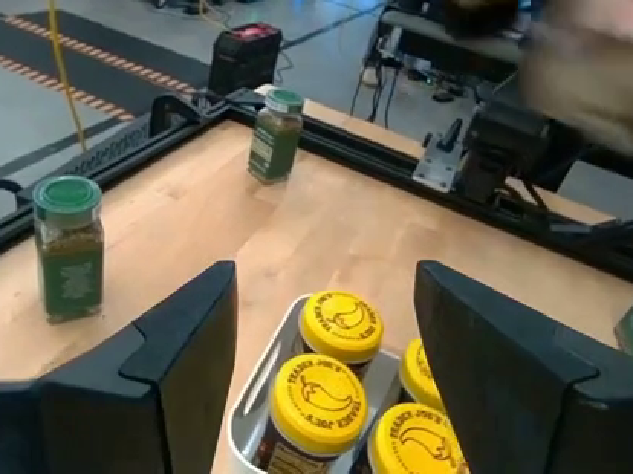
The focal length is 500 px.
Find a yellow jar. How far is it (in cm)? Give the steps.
Location: (323, 384)
Edge pixels: (269, 408), (361, 429)
Apparent size = √((361 - 269)² + (429 - 408)²) = 94 px
Actual size ≈ 4.4 cm
Depth = focal length · actual size / apparent size = 500 · 4.4 / 94 = 23.4 cm
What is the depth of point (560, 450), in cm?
5.9
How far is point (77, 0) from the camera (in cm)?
372.2
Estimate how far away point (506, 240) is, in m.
0.618
